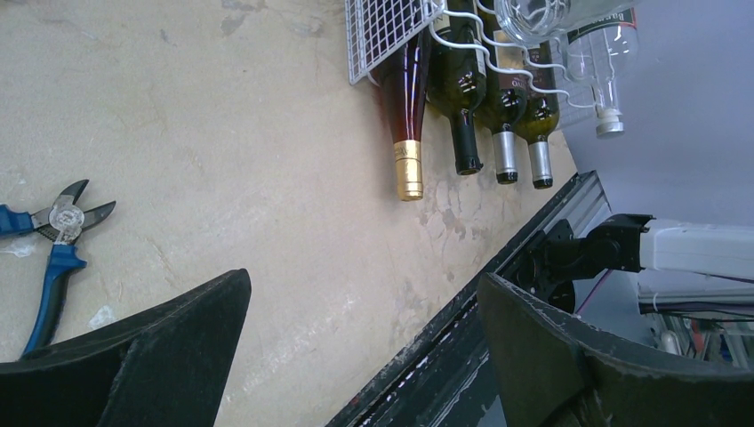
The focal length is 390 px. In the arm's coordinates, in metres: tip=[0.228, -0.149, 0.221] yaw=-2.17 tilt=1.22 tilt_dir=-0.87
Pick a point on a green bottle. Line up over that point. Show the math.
Green bottle: pixel (456, 84)
Going straight down, the gripper lands at: (219, 305)
Offset right in the image ≈ 0.227 m
Offset up in the image ≈ 0.267 m
Image right, in the arm's axes = (cos(yaw), sin(yaw)) = (cos(-2.17), sin(-2.17)) = (-0.564, -0.826)
Image up, in the arm's axes = (-sin(yaw), cos(yaw)) = (0.826, -0.564)
Move = offset right × image right + offset up × image up = 0.227 × (-0.564, -0.826) + 0.267 × (0.826, -0.564) = (0.093, -0.338) m
Goal = tip + move = (0.228, -0.149) + (0.093, -0.338) = (0.321, -0.487) m
Distance to move = √(0.093² + (-0.338)²) = 0.351 m
Already lined up (within 0.02 m)? 0.351 ≥ 0.02, so no
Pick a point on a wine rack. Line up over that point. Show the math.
Wine rack: pixel (383, 21)
Going straight down, the gripper lands at: (219, 305)
Offset right in the image ≈ 0.108 m
Offset up in the image ≈ 0.288 m
Image right, in the arm's axes = (cos(yaw), sin(yaw)) = (cos(-2.17), sin(-2.17)) = (-0.564, -0.826)
Image up, in the arm's axes = (-sin(yaw), cos(yaw)) = (0.826, -0.564)
Move = offset right × image right + offset up × image up = 0.108 × (-0.564, -0.826) + 0.288 × (0.826, -0.564) = (0.177, -0.252) m
Goal = tip + move = (0.228, -0.149) + (0.177, -0.252) = (0.405, -0.401) m
Distance to move = √(0.177² + (-0.252)²) = 0.308 m
Already lined up (within 0.02 m)? 0.308 ≥ 0.02, so no
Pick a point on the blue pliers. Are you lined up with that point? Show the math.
Blue pliers: pixel (61, 220)
Going straight down, the gripper lands at: (219, 305)
Offset right in the image ≈ -0.110 m
Offset up in the image ≈ 0.049 m
Image right, in the arm's axes = (cos(yaw), sin(yaw)) = (cos(-2.17), sin(-2.17)) = (-0.564, -0.826)
Image up, in the arm's axes = (-sin(yaw), cos(yaw)) = (0.826, -0.564)
Move = offset right × image right + offset up × image up = -0.110 × (-0.564, -0.826) + 0.049 × (0.826, -0.564) = (0.103, 0.063) m
Goal = tip + move = (0.228, -0.149) + (0.103, 0.063) = (0.331, -0.086) m
Distance to move = √(0.103² + 0.063²) = 0.121 m
Lined up (within 0.02 m)? 0.121 ≥ 0.02, so no
